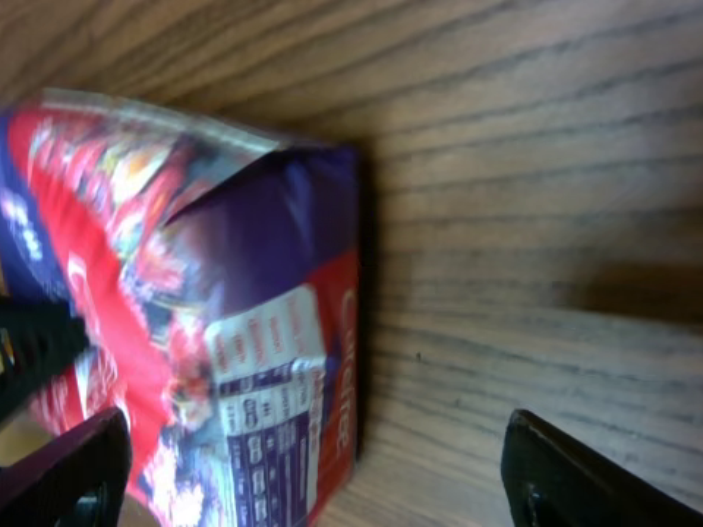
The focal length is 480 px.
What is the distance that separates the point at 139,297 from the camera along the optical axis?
11.0cm

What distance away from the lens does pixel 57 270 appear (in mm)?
147

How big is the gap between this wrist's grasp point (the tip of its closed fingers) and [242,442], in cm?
3.2

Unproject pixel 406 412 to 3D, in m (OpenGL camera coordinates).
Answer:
(0.017, -0.047, -0.152)

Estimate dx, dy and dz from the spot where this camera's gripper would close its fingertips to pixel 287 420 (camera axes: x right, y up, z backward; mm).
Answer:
(-9, -7, -28)

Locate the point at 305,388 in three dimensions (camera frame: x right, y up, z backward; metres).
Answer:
(-0.012, -0.033, -0.124)

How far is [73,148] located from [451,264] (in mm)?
105

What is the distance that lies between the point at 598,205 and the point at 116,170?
11.1cm

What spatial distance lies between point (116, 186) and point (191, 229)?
0.027m

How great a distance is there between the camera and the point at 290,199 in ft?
0.355

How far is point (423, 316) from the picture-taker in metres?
0.138

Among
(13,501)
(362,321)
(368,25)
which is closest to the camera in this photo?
(13,501)

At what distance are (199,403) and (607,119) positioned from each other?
0.360 feet

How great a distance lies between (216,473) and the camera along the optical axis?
0.389 feet

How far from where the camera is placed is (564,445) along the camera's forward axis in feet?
0.257

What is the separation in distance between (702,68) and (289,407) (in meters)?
0.113

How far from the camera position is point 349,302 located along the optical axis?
0.436ft

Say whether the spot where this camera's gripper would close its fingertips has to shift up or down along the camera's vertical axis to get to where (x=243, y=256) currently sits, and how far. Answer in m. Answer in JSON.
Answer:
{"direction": "up", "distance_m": 0.036}

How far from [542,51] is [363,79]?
0.143 ft

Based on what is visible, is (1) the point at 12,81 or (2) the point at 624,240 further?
(1) the point at 12,81

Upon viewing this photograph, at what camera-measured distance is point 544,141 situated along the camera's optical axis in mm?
109

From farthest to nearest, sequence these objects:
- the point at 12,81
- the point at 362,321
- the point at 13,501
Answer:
the point at 12,81 → the point at 362,321 → the point at 13,501

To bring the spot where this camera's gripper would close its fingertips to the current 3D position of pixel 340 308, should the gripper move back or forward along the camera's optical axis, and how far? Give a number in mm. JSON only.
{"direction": "forward", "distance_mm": 34}

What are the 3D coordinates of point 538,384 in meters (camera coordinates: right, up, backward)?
(0.048, -0.031, -0.127)

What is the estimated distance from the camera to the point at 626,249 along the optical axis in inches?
4.24

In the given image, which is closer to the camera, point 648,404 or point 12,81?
point 648,404

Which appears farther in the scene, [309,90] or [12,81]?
[12,81]
